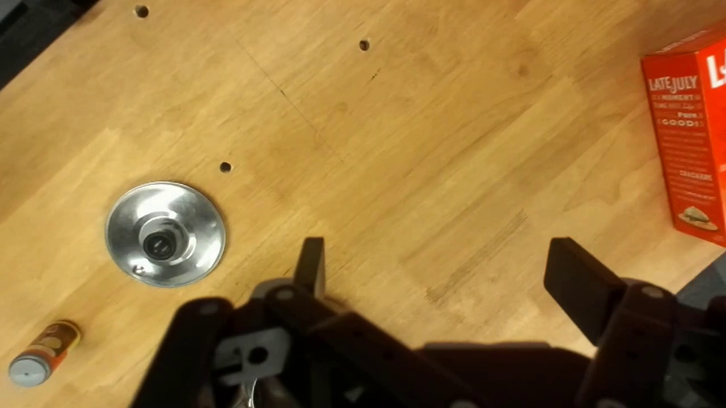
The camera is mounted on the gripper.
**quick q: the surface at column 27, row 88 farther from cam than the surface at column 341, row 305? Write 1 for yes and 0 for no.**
0

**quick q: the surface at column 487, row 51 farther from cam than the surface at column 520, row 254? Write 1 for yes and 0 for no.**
0

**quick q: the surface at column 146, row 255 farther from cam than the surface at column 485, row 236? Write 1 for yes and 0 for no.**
0

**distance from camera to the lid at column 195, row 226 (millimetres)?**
356 millimeters.

